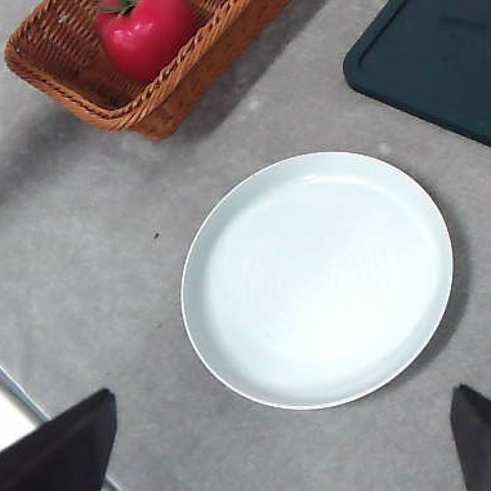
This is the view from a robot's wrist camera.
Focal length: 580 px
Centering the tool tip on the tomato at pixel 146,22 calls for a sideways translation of 11.3 cm left.
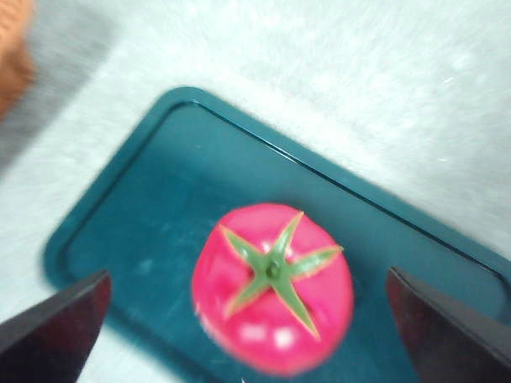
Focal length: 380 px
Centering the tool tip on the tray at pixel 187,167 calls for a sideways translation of 4.2 cm left.
